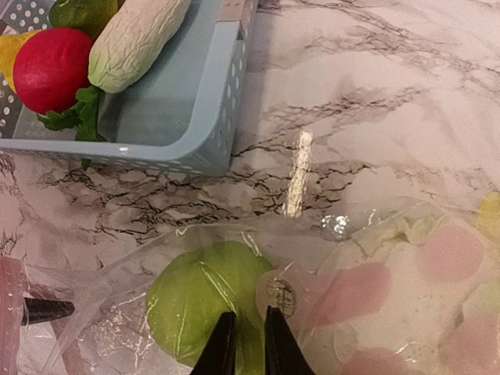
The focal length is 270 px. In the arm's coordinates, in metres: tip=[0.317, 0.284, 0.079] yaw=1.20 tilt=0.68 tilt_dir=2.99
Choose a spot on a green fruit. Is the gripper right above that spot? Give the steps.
Green fruit: at (211, 281)
Going straight down, the gripper lands at: (250, 318)
Error right in the picture ~ -0.015 m
Error up in the picture ~ 0.014 m
Picture right, in the arm's axes = (cos(yaw), sin(yaw)) = (cos(1.20), sin(1.20)) = (0.362, 0.932)
Picture up, in the arm's axes = (-sin(yaw), cos(yaw)) = (-0.932, 0.362)
Move = error right * picture right + error up * picture up = -0.015 * (0.362, 0.932) + 0.014 * (-0.932, 0.362) = (-0.018, -0.009) m
Goal = tip + move = (0.317, 0.284) + (-0.018, -0.009) = (0.299, 0.275) m
Distance to move = sqrt((-0.018)**2 + (-0.009)**2) = 0.02012 m
Lined up (within 0.02 m)? 0.02012 >= 0.02, so no
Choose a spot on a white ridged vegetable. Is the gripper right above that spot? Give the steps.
White ridged vegetable: at (136, 34)
Going straight down, the gripper lands at: (250, 318)
Error right in the picture ~ -0.083 m
Error up in the picture ~ 0.169 m
Picture right, in the arm's axes = (cos(yaw), sin(yaw)) = (cos(1.20), sin(1.20)) = (0.362, 0.932)
Picture up, in the arm's axes = (-sin(yaw), cos(yaw)) = (-0.932, 0.362)
Move = error right * picture right + error up * picture up = -0.083 * (0.362, 0.932) + 0.169 * (-0.932, 0.362) = (-0.188, -0.016) m
Goal = tip + move = (0.317, 0.284) + (-0.188, -0.016) = (0.129, 0.268) m
Distance to move = sqrt((-0.188)**2 + (-0.016)**2) = 0.189 m
Lined up (within 0.02 m)? 0.189 >= 0.02, so no
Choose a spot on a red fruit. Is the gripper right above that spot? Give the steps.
Red fruit: at (51, 66)
Going straight down, the gripper lands at: (250, 318)
Error right in the picture ~ -0.147 m
Error up in the picture ~ 0.149 m
Picture right, in the arm's axes = (cos(yaw), sin(yaw)) = (cos(1.20), sin(1.20)) = (0.362, 0.932)
Picture up, in the arm's axes = (-sin(yaw), cos(yaw)) = (-0.932, 0.362)
Move = error right * picture right + error up * picture up = -0.147 * (0.362, 0.932) + 0.149 * (-0.932, 0.362) = (-0.192, -0.083) m
Goal = tip + move = (0.317, 0.284) + (-0.192, -0.083) = (0.125, 0.201) m
Distance to move = sqrt((-0.192)**2 + (-0.083)**2) = 0.209 m
Lined up (within 0.02 m)? 0.209 >= 0.02, so no
